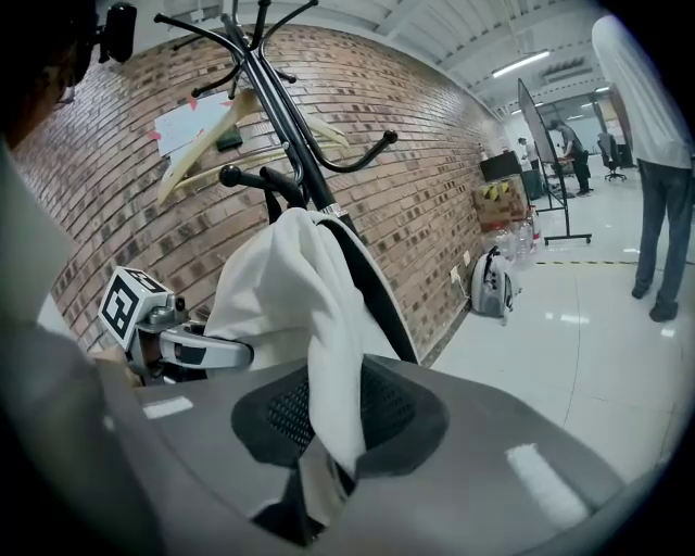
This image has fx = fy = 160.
(1) What's the distance from my viewpoint to the spot at (354, 147), in inches?
Solution: 23.5 in, roughly.
(2) Can you see whether the spot at (458, 300) or the spot at (328, 165) is farther from the camera?
Solution: My answer is the spot at (458, 300).
(3) Is the spot at (388, 200) out past 51 in from the camera?
Solution: no
(4) The spot at (418, 156) — depth, in inches?
Solution: Maybe 31.0 in.
(5) Find which of the spot at (453, 144) and the spot at (343, 198) lies farther from the camera.
Solution: The spot at (453, 144), it's more distant.
(6) The spot at (418, 156) to the spot at (343, 198), how far, in inches?
Solution: It's about 24.5 in.
